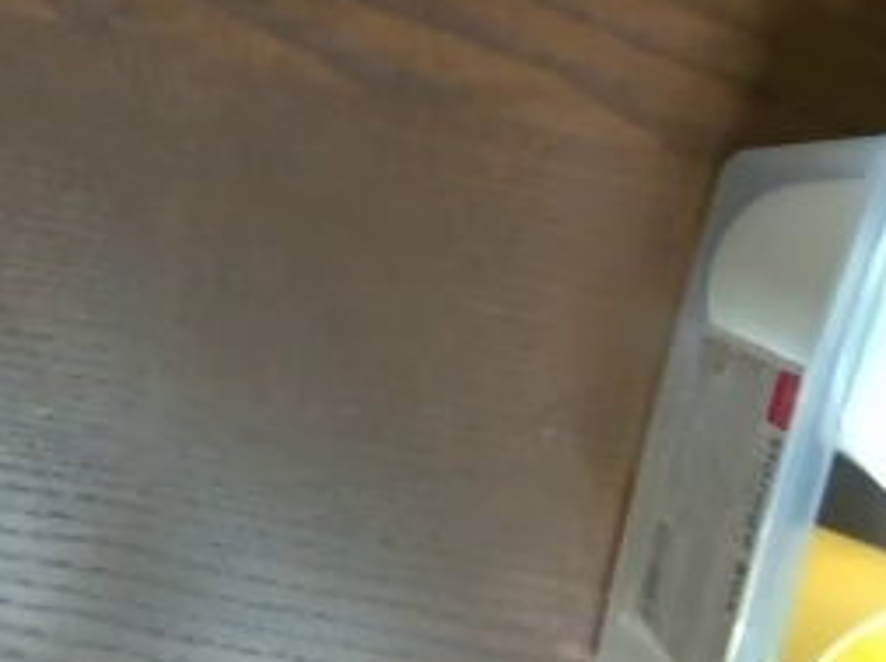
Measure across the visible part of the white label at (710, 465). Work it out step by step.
Real size ≈ 7.9 cm
Opposite edges: (662, 642), (744, 345)
Apparent size = √((744 - 662)² + (642 - 345)²) = 308 px
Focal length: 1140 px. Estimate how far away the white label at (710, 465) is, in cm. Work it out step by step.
Depth = focal length × real size / apparent size = 1140 × 7.9 / 308 = 29.2 cm
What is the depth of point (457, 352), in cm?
31.2
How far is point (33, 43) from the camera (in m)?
0.281
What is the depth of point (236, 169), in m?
0.294
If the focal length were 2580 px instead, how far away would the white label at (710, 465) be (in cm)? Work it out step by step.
Depth = focal length × real size / apparent size = 2580 × 7.9 / 308 = 66.2 cm
